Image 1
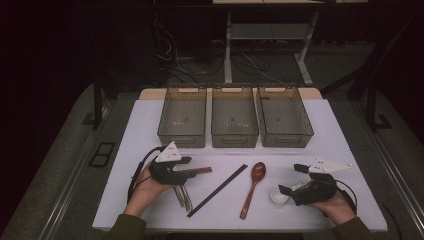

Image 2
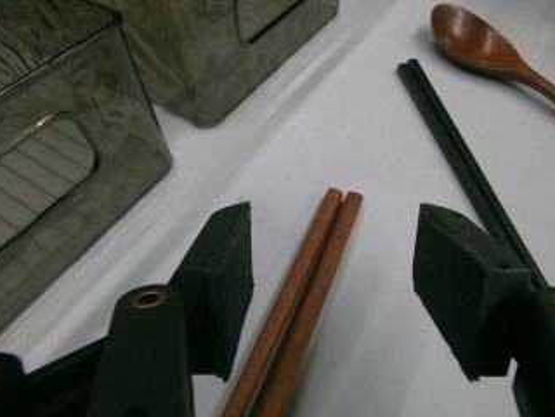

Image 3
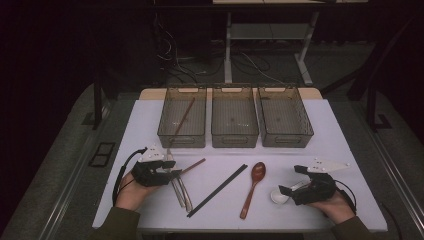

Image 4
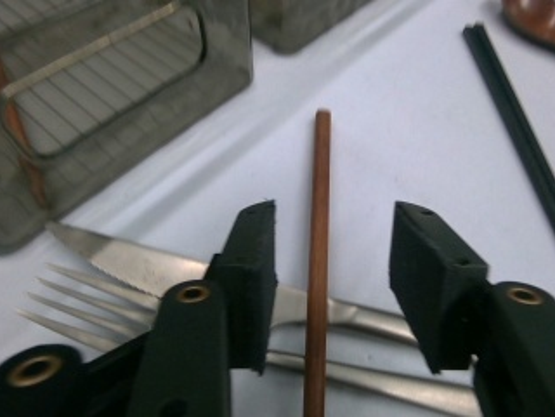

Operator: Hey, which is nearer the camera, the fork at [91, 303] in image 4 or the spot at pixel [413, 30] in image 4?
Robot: The fork at [91, 303] in image 4
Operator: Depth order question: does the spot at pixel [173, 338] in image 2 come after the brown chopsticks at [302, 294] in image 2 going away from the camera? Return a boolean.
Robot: False
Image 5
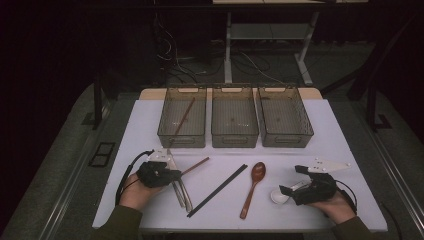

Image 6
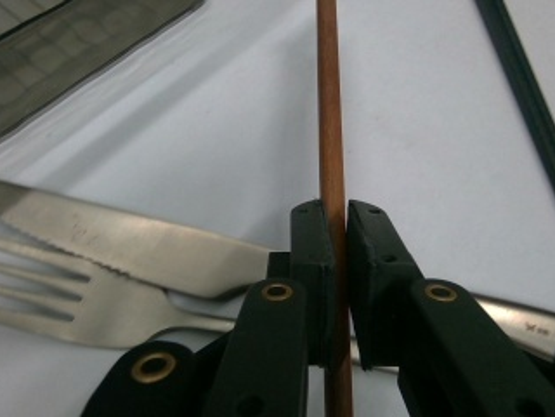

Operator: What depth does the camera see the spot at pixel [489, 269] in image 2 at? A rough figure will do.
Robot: About 67 millimetres
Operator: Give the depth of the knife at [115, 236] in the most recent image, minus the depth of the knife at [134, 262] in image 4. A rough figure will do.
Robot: -29 millimetres
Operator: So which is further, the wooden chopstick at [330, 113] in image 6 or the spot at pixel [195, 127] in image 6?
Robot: The spot at pixel [195, 127] in image 6
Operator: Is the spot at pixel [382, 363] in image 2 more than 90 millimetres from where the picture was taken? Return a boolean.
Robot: True
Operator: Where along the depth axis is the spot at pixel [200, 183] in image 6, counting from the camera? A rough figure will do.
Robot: About 140 millimetres
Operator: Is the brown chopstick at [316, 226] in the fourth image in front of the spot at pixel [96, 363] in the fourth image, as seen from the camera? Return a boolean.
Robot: False
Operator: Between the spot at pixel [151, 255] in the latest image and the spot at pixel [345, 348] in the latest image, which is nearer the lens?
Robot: The spot at pixel [345, 348] in the latest image
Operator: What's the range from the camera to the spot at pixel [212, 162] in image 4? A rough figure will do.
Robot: About 187 millimetres
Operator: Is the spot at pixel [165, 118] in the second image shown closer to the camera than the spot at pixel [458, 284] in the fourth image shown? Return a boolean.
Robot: False
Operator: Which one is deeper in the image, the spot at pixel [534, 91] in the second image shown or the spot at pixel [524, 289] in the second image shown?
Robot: The spot at pixel [534, 91] in the second image shown
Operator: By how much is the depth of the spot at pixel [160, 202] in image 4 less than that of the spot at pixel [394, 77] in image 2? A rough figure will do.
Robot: 56 millimetres
